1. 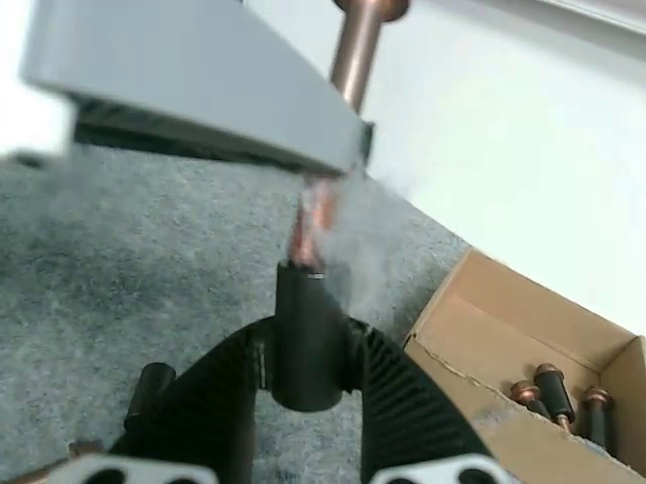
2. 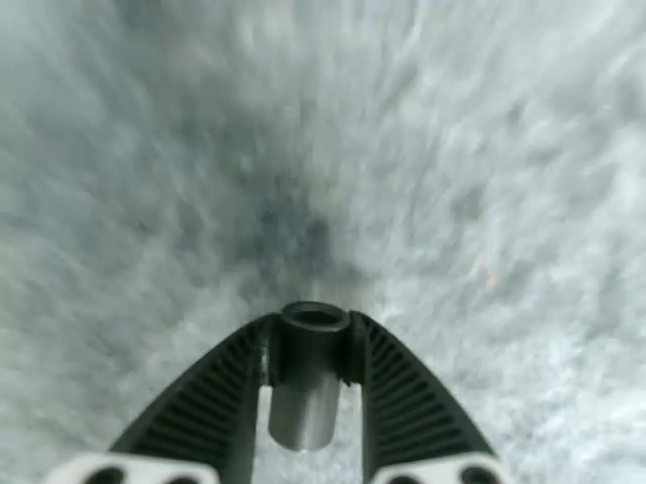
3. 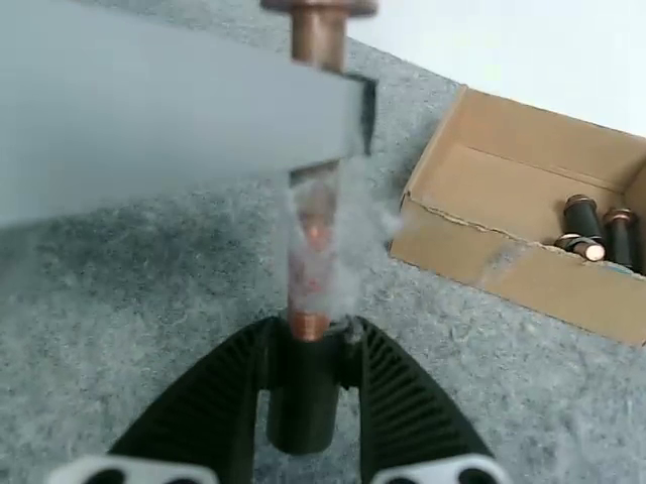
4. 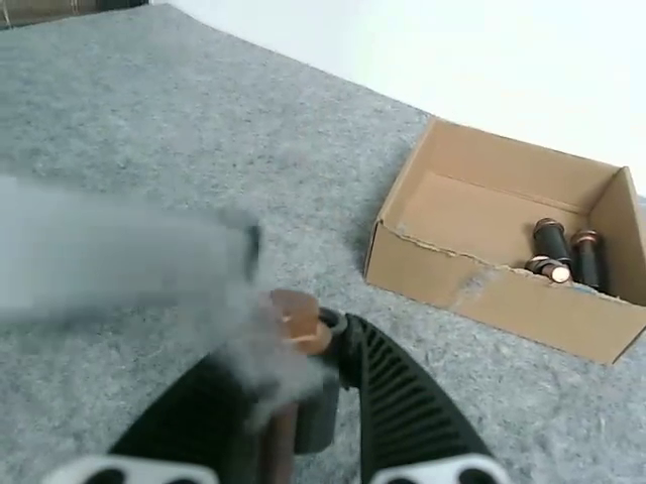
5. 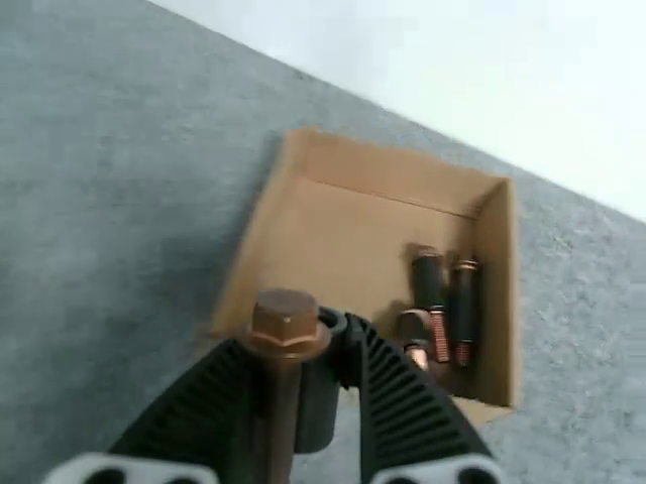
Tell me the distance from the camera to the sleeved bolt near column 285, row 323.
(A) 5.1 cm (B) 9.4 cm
B
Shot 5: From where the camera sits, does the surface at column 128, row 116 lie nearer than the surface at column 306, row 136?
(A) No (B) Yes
A
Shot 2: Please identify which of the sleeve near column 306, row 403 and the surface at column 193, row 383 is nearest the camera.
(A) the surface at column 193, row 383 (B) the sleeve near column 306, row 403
A
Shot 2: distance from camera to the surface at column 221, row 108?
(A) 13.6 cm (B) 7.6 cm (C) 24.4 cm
A
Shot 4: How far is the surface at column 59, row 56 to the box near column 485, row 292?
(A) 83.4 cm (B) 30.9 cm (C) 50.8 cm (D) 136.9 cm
C
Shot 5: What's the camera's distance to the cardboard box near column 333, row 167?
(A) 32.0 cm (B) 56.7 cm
A
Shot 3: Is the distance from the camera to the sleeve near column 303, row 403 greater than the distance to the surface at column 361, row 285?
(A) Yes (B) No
B
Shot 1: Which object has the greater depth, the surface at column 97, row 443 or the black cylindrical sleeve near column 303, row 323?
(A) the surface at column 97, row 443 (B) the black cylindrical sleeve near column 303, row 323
A
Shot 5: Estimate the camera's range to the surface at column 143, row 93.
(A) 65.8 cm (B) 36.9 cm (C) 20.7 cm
B
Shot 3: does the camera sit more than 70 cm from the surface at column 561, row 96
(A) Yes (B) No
B
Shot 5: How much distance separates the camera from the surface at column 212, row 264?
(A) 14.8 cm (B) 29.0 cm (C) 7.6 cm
B
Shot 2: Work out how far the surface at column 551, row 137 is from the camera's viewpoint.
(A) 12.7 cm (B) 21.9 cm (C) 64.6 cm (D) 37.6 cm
A
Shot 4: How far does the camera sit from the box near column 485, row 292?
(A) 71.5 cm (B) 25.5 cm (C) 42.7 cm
B
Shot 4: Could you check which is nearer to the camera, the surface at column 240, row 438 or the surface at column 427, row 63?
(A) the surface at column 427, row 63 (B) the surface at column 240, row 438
B
